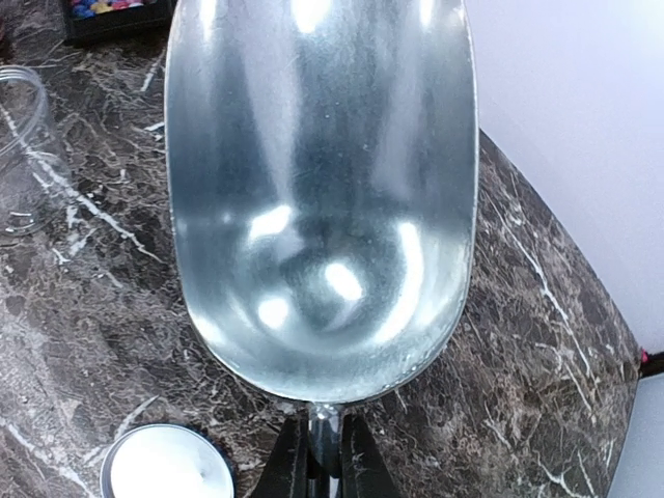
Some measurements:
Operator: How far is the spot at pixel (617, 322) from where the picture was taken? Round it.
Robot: 0.43 meters
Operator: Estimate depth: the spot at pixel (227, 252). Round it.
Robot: 0.10 meters
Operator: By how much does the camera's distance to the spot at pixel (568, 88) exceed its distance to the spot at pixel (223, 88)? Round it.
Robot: 0.29 meters
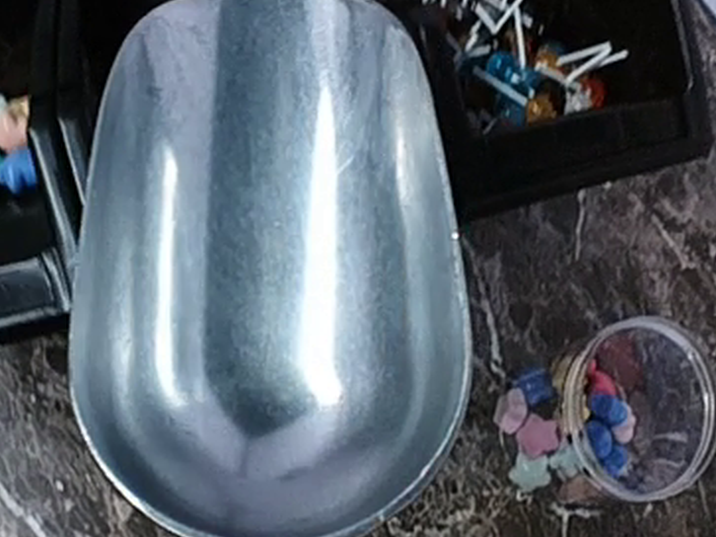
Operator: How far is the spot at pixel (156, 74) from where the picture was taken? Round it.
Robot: 0.12 meters
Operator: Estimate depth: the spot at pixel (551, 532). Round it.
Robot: 0.36 meters
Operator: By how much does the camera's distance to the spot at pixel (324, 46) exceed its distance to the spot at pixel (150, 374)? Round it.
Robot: 0.03 meters
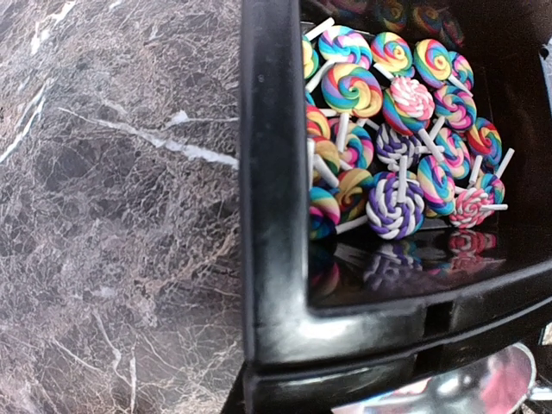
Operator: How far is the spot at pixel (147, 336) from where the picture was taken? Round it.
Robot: 0.14 meters
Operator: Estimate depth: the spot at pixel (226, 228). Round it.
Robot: 0.14 meters
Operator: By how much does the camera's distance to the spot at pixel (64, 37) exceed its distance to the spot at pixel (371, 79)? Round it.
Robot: 0.02 meters
